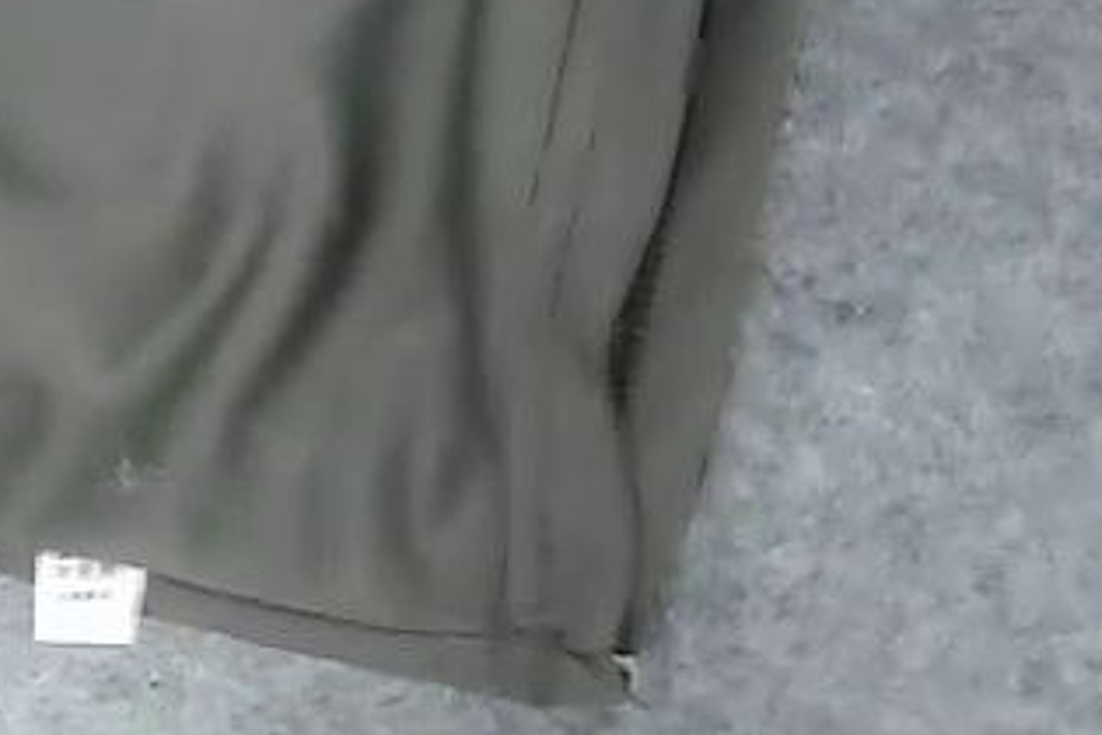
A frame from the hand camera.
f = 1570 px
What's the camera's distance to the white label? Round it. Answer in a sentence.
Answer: It's 24 cm away.
